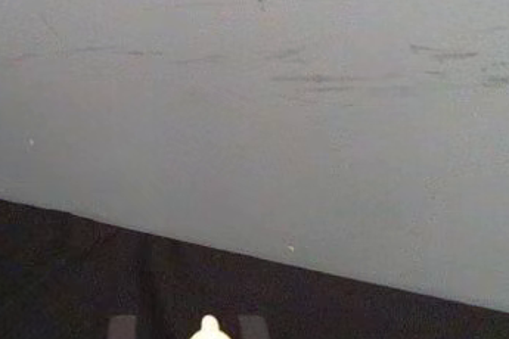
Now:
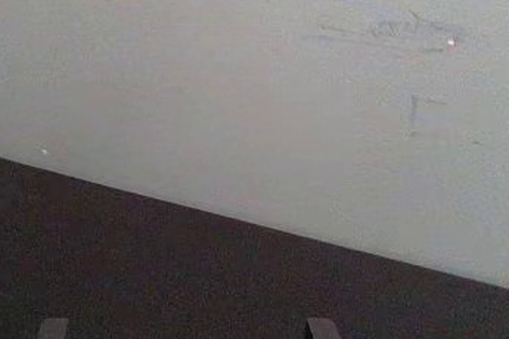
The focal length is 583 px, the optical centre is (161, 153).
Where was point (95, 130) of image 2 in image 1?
[341, 226]
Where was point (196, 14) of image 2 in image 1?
[437, 111]
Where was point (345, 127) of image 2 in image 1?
out of view
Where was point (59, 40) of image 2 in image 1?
[299, 147]
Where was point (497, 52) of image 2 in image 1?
out of view
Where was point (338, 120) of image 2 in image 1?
out of view
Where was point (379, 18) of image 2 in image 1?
out of view
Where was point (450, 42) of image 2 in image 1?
out of view
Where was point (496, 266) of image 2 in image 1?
out of view
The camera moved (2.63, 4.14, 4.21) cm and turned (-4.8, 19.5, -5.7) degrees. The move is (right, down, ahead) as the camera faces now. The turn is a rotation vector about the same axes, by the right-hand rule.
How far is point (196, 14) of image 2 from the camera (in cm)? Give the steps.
In image 1: (437, 111)
Lens distortion: small
With the camera's turn undone = (437, 111) rotated by (4.8, -19.5, 5.7) degrees = (227, 83)
Disparity in y = 83 - 14 = 69 px
Pixels from centre = 83 - 153 = -70 px
Depth = (focal length * move down - pixels from centre * move ahead) / disparity = (583 * 4.14 - (-70) * 4.21) / 69 = (2413.62 - (-294.7)) / 69 = 2708.32 / 69 = 39.3 cm
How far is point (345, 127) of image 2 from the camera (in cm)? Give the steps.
In image 1: out of view, so can't triangulate
Estimated depth ≈ 38.3 cm
